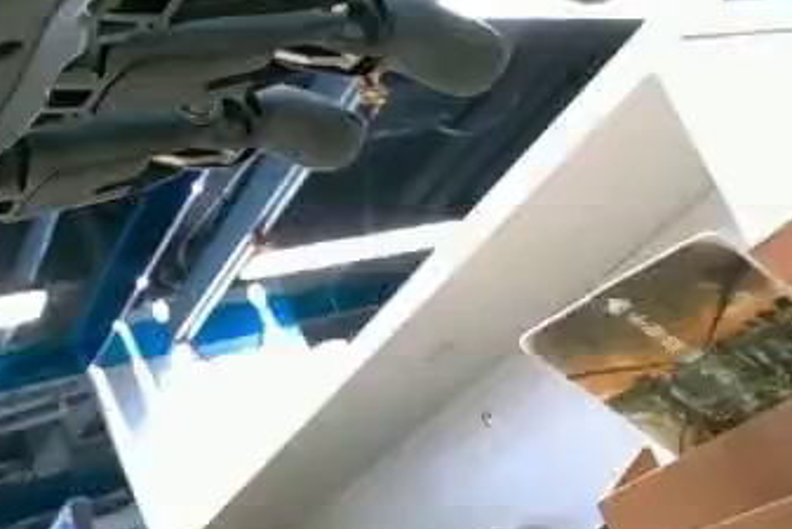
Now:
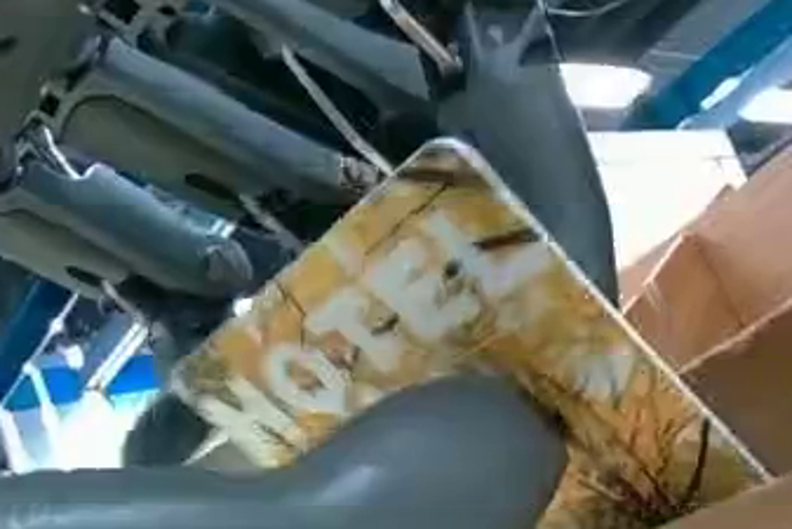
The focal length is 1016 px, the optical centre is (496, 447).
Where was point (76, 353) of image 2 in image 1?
[162, 307]
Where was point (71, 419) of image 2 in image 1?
[162, 372]
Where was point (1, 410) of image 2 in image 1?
[94, 367]
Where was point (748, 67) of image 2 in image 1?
out of view
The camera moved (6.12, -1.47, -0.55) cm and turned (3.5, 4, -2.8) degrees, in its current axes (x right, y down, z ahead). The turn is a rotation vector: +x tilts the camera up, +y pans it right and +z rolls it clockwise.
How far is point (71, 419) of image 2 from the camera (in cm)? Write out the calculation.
Same point in image 1: (162, 372)
Lens distortion: small
Corrected for the turn = (162, 372) rotated by (-3.5, -4, 2.8) degrees = (85, 415)
Shift in x = 85 − 71 = 14 px
Pixels from centre = 85 − 496 = -411 px
Depth = (focal length × move right − pixels from centre × move ahead) / shift = (1016 × 6.12 − (-411) × (-0.55)) / 14 = (6217.92 − 226.05) / 14 = 5991.87 / 14 = 428.0 cm
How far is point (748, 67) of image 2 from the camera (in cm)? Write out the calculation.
Same point in image 1: out of view, so can't triangulate
Estimated depth ≈ 336.0 cm
